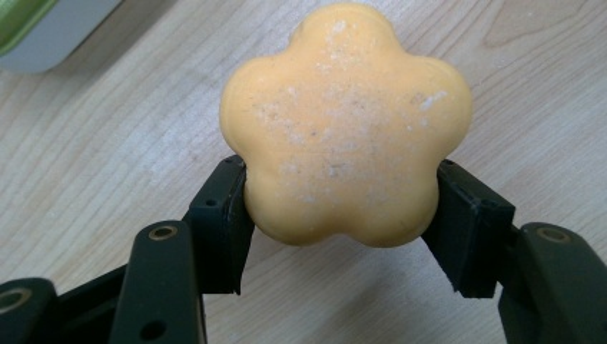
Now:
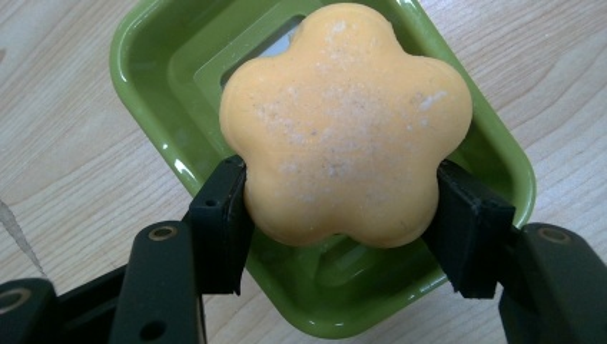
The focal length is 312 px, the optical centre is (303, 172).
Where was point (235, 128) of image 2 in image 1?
moved
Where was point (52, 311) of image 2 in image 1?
on the gripper
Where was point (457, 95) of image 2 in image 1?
moved
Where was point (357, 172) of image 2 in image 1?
moved
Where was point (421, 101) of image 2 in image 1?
moved
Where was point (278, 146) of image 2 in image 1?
moved
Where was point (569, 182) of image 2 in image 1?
out of view
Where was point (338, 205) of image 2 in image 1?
moved
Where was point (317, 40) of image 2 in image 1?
moved
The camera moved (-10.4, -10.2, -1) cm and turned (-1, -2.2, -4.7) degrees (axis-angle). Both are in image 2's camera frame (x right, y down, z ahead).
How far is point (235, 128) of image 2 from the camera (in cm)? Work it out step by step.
Same point in image 1: it moved, so can't triangulate
Depth ≈ 7.5 cm
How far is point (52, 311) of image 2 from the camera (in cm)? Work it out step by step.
Same point in image 1: it moves with the camera, so can't triangulate
Depth ≈ 5.5 cm
